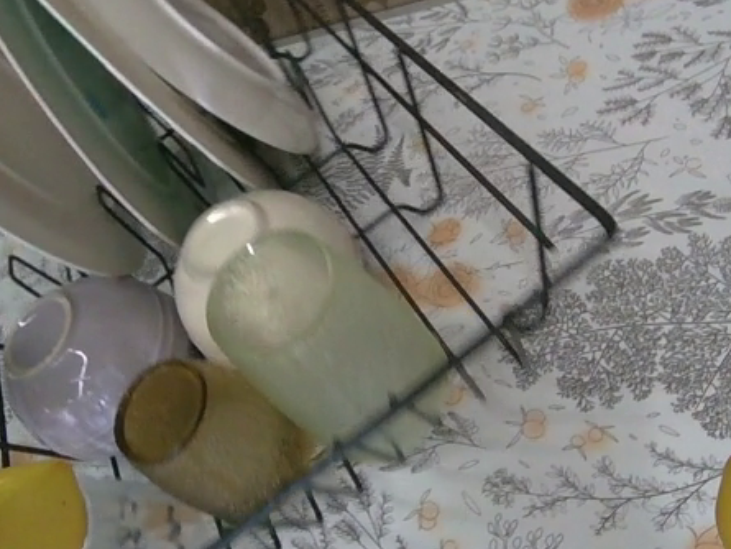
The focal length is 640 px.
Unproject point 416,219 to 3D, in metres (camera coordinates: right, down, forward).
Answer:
(0.034, -0.036, 0.420)

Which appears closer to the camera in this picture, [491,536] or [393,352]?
[393,352]

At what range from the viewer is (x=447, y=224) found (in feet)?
1.336

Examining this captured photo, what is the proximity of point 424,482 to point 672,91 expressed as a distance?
27.7 centimetres

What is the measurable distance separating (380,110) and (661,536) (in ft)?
1.090

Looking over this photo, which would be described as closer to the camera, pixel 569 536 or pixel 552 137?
pixel 569 536

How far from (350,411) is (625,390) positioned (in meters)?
0.147

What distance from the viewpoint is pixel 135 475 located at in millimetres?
414

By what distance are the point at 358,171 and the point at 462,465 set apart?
0.733 ft

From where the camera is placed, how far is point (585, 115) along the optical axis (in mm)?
403

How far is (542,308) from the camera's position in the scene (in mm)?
339

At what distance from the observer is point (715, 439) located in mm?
286

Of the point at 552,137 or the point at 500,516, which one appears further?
the point at 552,137

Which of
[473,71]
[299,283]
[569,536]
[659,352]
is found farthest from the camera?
[473,71]

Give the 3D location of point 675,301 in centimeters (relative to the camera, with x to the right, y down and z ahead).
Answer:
(16.0, 1.4, 32.3)

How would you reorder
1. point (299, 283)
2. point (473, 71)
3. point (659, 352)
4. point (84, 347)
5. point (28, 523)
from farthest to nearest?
point (473, 71) → point (84, 347) → point (659, 352) → point (299, 283) → point (28, 523)

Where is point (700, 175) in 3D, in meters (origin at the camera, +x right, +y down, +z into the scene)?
(0.189, -0.056, 0.350)

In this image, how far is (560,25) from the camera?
450 millimetres

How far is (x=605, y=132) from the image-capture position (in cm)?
39.0

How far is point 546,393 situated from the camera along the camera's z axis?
0.329 metres

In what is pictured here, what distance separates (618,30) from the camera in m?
0.426

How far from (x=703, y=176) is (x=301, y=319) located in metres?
0.249

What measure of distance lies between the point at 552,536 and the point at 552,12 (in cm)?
35.9
